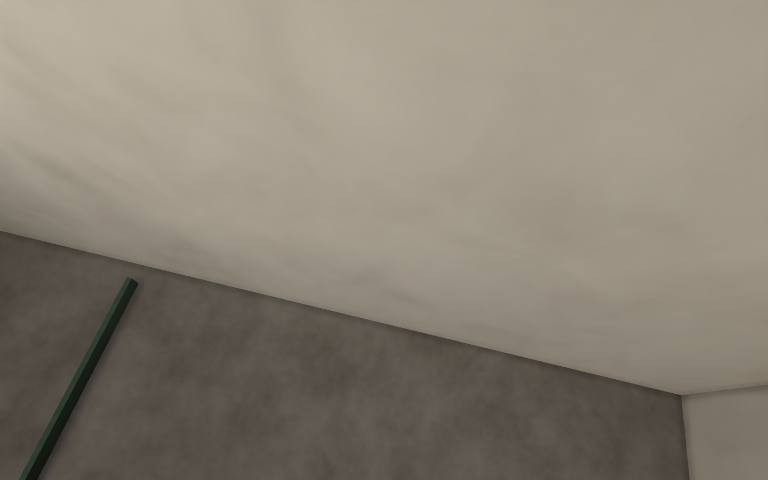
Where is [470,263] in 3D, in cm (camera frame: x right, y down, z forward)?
(27.9, 7.6, 132.6)

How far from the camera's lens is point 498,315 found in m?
1.700

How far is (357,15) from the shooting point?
63.9cm

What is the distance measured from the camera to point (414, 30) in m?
0.641

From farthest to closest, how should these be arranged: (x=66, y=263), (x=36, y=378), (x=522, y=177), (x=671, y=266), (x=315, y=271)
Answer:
(x=66, y=263) → (x=36, y=378) → (x=315, y=271) → (x=671, y=266) → (x=522, y=177)

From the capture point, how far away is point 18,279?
2.097 meters

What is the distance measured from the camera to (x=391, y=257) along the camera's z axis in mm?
1417

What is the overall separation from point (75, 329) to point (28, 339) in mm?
204

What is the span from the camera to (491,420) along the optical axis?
203.2 cm

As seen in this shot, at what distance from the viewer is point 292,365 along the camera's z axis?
205.0 centimetres

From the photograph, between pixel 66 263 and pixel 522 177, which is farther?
pixel 66 263

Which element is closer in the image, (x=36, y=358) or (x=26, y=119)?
(x=26, y=119)

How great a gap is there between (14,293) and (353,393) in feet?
5.828

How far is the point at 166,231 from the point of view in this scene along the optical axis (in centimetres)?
166.5

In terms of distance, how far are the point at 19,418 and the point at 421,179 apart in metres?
2.140

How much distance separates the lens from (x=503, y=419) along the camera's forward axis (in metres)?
2.039

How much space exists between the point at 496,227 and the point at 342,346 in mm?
1278

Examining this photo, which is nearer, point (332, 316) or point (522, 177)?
point (522, 177)

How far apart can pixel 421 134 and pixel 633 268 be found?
29.10 inches

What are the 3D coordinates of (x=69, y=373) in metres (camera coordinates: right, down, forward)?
(-1.481, 0.629, 1.935)

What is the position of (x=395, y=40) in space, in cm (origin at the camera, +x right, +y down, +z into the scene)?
(1.9, -32.2, 66.4)

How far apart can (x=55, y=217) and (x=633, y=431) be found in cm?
292.2

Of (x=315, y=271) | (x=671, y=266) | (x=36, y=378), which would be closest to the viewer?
(x=671, y=266)
